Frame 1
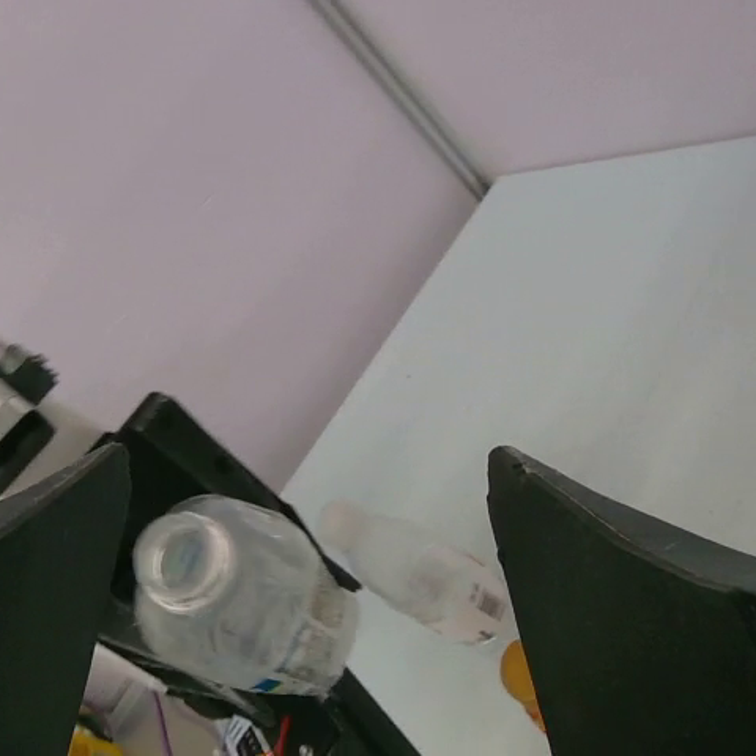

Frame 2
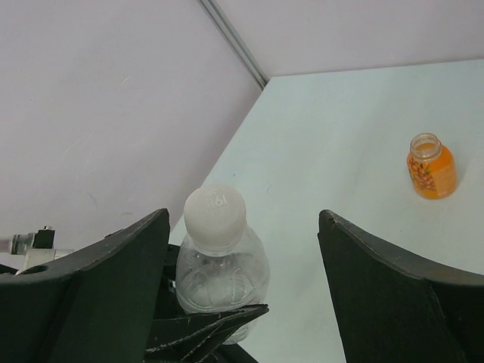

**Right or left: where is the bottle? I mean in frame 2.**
right

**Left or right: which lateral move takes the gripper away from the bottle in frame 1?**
right

